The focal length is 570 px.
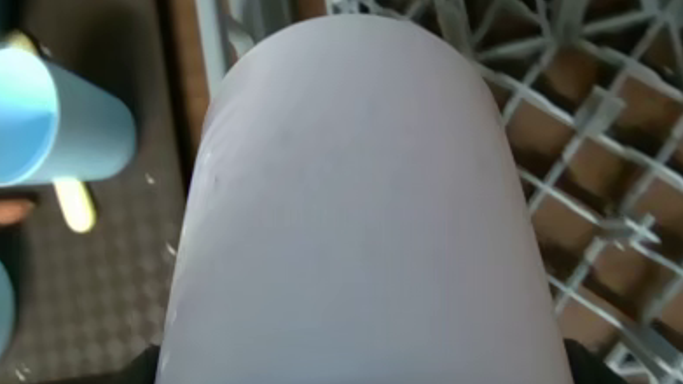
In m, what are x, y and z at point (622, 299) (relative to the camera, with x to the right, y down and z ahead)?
(0.147, 0.056, 0.293)

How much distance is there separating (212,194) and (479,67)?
24.5cm

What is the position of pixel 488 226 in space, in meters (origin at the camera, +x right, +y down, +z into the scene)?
(0.023, 0.005, 0.087)

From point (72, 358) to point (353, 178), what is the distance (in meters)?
0.377

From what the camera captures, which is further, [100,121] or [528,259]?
[100,121]

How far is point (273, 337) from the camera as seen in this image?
0.071 metres

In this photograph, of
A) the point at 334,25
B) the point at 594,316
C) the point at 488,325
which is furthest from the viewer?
the point at 594,316

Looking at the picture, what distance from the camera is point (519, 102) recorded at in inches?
11.98

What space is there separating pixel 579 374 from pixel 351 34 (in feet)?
0.235

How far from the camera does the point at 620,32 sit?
0.291 meters

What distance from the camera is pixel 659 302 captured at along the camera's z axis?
0.285 meters

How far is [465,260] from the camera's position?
3.12 inches

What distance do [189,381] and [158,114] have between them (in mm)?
333

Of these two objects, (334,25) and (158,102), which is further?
(158,102)

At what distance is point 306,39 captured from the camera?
4.30 inches

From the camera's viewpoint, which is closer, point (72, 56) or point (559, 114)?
point (559, 114)

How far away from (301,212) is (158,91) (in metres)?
0.329

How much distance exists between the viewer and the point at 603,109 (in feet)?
0.953

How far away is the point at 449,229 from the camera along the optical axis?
0.269ft

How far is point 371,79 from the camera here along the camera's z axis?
10.1 centimetres

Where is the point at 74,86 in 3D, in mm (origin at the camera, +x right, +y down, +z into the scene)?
(-152, -60, 322)

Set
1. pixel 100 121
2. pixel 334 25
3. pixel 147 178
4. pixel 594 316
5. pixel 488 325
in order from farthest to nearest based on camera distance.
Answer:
pixel 147 178 > pixel 100 121 > pixel 594 316 > pixel 334 25 > pixel 488 325

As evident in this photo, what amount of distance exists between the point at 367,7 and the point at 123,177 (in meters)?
0.198
